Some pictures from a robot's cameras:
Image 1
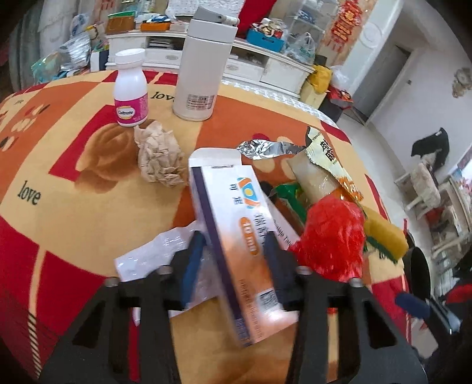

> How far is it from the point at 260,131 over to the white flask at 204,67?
about 13.3 centimeters
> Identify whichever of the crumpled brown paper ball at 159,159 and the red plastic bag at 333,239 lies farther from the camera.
the crumpled brown paper ball
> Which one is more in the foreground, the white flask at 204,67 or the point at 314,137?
the point at 314,137
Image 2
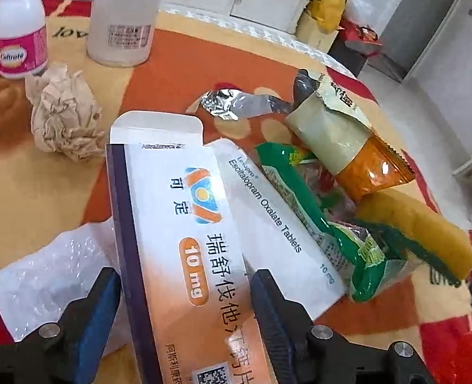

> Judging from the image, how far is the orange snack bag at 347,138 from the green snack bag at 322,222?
about 5.6 centimeters
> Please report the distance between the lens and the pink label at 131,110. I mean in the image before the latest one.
about 19.6 centimeters
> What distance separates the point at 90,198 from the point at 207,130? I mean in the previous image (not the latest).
about 17.6 centimeters
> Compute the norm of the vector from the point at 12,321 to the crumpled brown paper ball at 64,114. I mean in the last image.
about 11.5 centimeters
